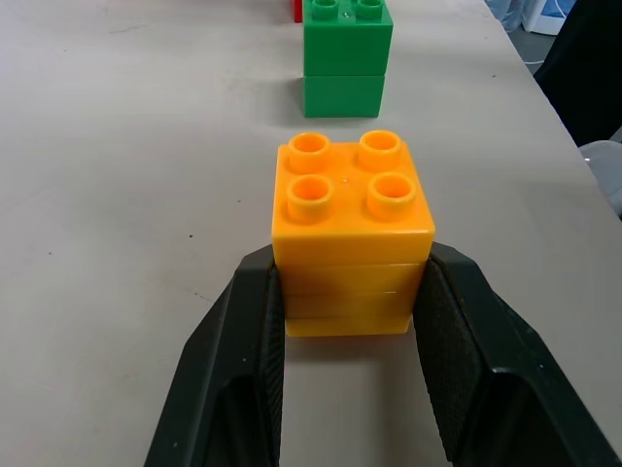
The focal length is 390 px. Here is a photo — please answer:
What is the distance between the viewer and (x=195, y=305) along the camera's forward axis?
0.321 feet

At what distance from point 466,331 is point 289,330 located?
0.042 meters

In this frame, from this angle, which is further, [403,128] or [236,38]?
[236,38]

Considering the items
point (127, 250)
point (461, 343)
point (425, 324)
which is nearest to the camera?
point (461, 343)

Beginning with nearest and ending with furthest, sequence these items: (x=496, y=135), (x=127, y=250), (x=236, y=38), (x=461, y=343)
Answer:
(x=461, y=343)
(x=127, y=250)
(x=496, y=135)
(x=236, y=38)

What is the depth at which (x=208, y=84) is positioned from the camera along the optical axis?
0.167 m

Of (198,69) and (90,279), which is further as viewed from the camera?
(198,69)

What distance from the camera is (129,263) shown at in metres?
0.108

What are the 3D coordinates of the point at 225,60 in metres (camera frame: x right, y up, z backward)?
(-0.040, 0.081, -0.179)

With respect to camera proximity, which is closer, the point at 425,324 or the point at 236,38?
the point at 425,324

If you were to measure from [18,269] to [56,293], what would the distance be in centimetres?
1.6

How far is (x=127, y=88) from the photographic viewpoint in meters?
0.163

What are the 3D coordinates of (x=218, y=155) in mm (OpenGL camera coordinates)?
(-34, 28, -138)

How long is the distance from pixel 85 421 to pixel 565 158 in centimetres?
17.1

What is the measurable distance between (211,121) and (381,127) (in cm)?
6.7

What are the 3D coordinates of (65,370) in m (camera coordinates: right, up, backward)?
(-0.058, -0.032, -0.089)

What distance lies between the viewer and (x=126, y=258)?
0.109 meters

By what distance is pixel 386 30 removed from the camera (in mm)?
131

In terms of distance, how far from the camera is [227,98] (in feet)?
0.528

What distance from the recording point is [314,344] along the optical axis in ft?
0.294

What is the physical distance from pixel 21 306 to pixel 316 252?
8.1 centimetres

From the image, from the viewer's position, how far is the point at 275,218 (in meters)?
0.079

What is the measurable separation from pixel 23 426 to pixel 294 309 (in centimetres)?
6.4
